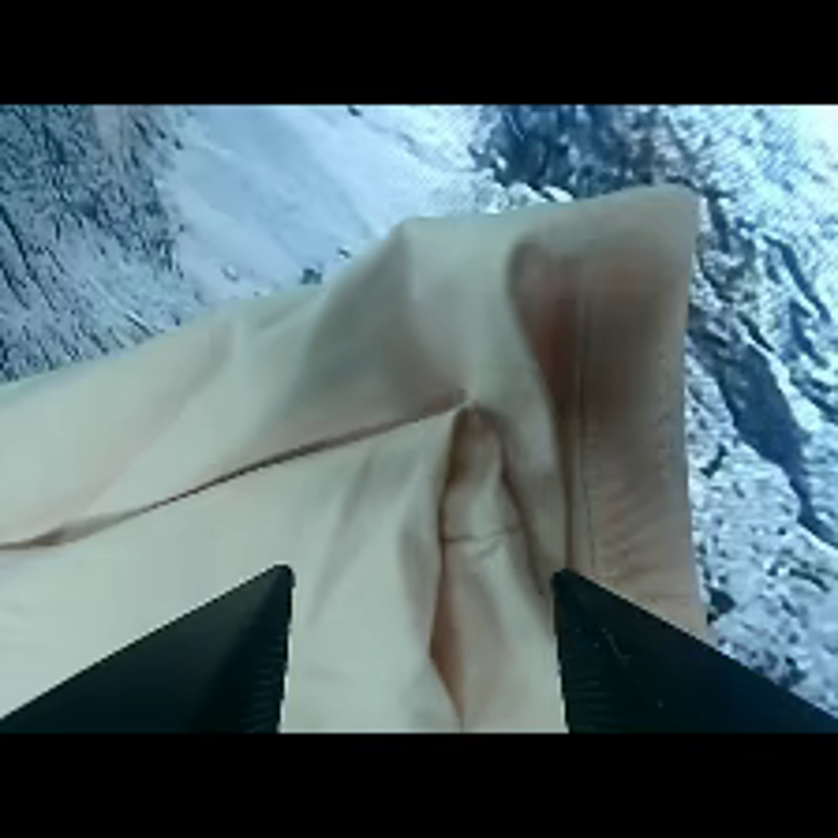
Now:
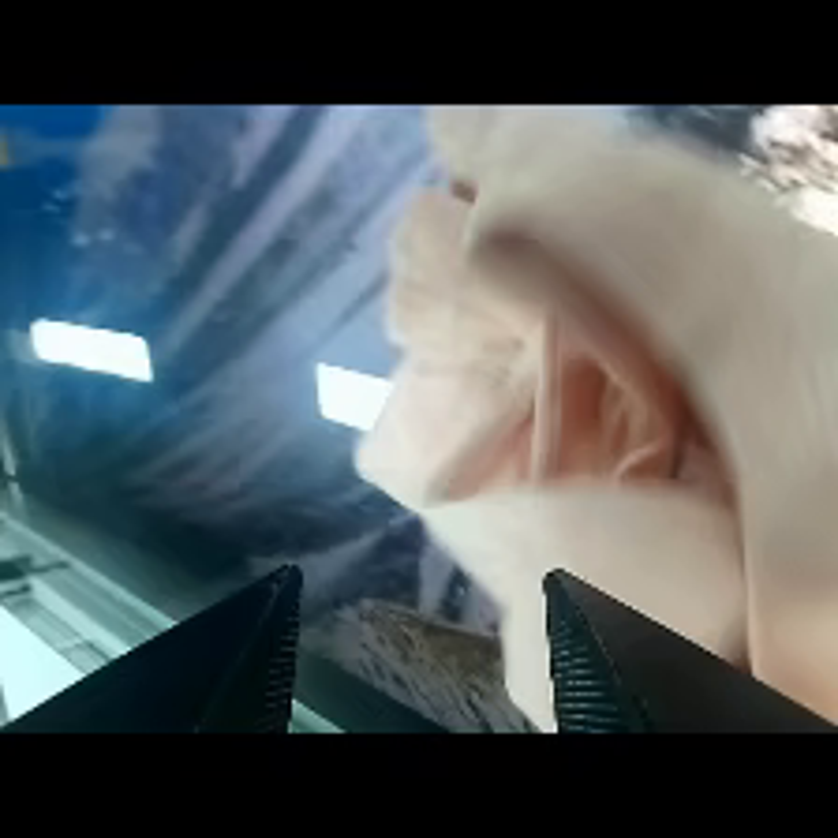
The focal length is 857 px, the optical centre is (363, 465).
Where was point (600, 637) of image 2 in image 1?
on the gripper
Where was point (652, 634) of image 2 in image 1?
on the gripper
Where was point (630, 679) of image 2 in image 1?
on the gripper
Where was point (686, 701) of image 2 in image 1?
on the gripper
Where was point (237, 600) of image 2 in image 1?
on the gripper
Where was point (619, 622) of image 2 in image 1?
on the gripper
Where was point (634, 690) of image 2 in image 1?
on the gripper
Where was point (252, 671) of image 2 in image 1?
on the gripper
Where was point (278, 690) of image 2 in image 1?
on the gripper
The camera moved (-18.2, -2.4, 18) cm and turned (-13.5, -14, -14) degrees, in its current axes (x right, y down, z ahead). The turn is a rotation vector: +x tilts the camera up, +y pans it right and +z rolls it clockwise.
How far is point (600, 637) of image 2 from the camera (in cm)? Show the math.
In image 1: it moves with the camera, so can't triangulate
Estimated depth ≈ 13.5 cm
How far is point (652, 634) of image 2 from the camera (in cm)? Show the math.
In image 1: it moves with the camera, so can't triangulate
Estimated depth ≈ 13.2 cm
